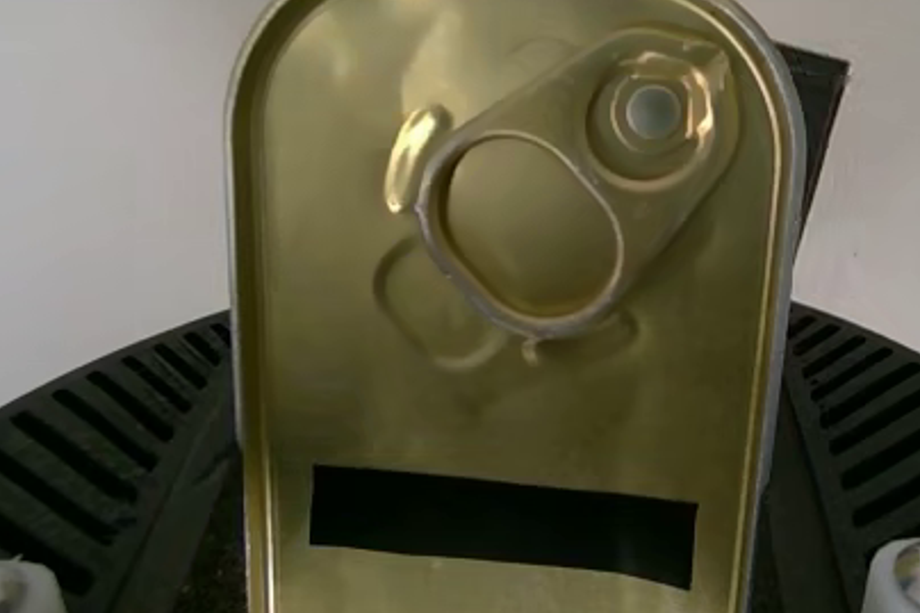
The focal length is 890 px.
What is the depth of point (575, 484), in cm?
9.6
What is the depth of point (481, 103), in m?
0.091
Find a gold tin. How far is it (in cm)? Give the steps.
Pixel: (508, 420)
Endpoints: (237, 381), (779, 381)
Size in pixels = 779 - 237 = 542 px
True size ≈ 5.8 cm
Distance from the camera = focal length · true size / size in pixels = 890 · 5.8 / 542 = 9.5 cm
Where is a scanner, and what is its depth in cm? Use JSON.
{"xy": [823, 121], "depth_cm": 21.9}
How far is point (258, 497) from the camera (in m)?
0.098
